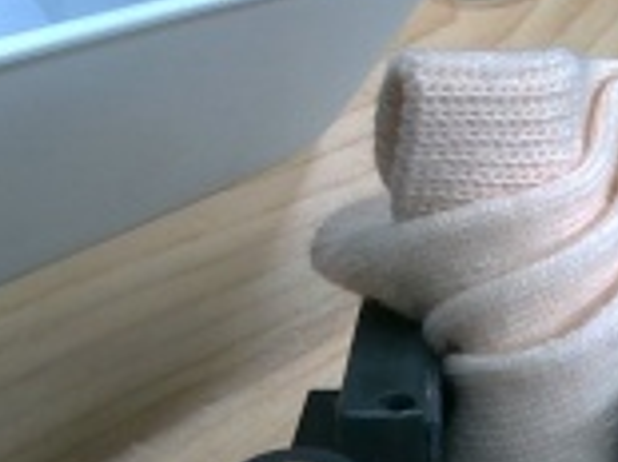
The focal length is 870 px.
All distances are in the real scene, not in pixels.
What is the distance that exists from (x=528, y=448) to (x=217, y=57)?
3.37 inches

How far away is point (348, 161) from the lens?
230 mm

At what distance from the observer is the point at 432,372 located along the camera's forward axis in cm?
8.1

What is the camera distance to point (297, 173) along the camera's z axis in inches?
8.72

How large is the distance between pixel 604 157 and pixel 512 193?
0.010 metres

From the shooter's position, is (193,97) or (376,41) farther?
(376,41)

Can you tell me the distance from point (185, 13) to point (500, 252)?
0.063 meters

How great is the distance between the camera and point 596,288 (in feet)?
0.264

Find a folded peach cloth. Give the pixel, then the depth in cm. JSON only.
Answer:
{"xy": [544, 236], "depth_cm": 8.1}

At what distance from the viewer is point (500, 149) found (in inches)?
3.24

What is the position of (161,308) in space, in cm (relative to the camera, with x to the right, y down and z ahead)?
(-3.0, 1.7, 18.8)

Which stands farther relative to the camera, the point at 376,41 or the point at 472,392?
the point at 376,41

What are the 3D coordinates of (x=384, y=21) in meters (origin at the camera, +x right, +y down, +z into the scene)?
(0.015, -0.041, 0.172)

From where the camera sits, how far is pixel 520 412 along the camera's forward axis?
3.15 inches

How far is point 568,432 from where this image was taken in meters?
0.080

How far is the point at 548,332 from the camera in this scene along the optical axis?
8.0 cm

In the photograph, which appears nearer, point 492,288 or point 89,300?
point 492,288
